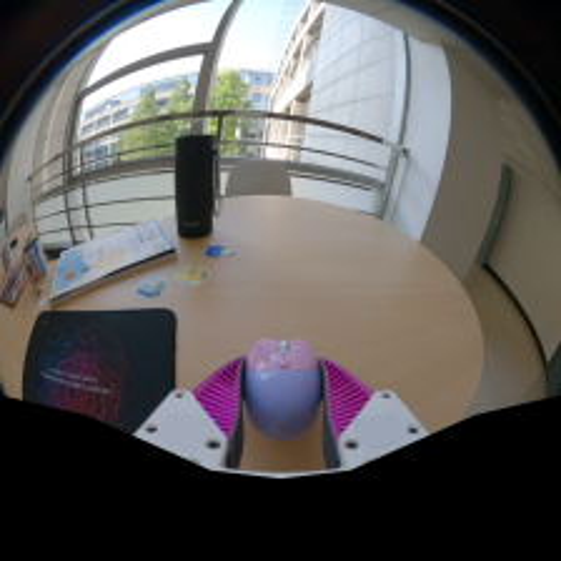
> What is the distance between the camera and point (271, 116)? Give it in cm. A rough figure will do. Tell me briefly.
113 centimeters, roughly.
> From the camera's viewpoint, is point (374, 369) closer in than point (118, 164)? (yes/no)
yes
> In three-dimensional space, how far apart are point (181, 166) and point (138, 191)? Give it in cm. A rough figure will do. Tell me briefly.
146 centimeters
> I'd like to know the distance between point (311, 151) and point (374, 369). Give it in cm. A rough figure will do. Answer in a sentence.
It's about 148 centimeters.
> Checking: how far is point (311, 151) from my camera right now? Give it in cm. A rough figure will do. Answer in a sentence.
The depth is 132 centimeters.
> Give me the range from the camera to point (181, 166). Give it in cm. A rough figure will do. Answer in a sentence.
The depth is 34 centimeters.
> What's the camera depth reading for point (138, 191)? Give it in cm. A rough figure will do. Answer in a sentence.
That's 135 centimeters.
